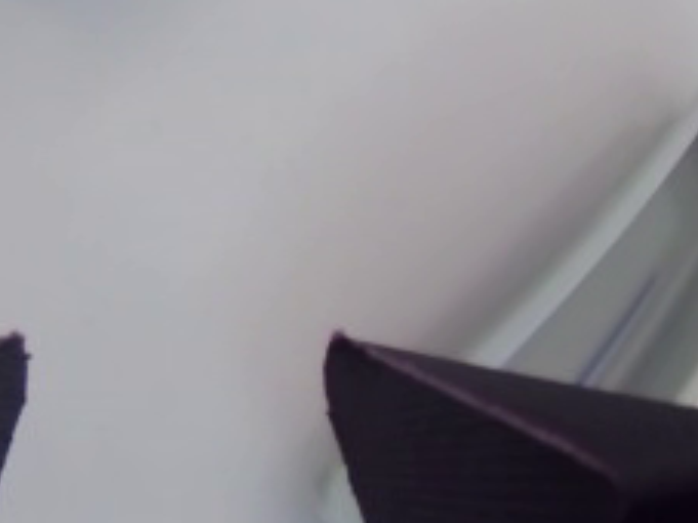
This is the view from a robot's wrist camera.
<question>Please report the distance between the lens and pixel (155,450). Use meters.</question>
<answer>Approx. 0.229 meters.</answer>
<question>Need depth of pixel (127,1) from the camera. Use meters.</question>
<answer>Approx. 0.270 meters.</answer>
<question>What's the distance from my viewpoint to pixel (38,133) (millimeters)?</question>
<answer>Approx. 239 millimeters.</answer>
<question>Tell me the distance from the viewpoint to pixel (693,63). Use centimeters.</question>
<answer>Approx. 43.6 centimeters.</answer>
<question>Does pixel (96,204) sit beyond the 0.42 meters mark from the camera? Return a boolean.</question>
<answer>False</answer>
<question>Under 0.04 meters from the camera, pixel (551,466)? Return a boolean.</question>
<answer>False</answer>
